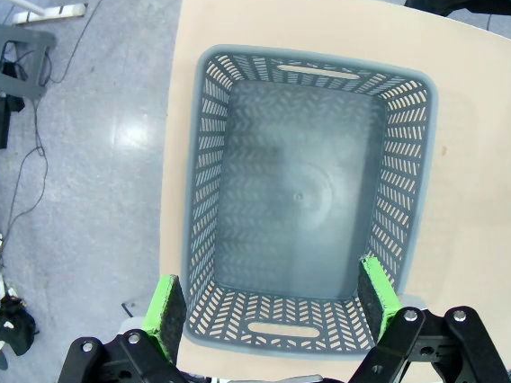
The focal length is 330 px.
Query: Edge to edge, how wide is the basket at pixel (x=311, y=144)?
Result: In reality, the basket at pixel (x=311, y=144) is 220 millimetres wide.
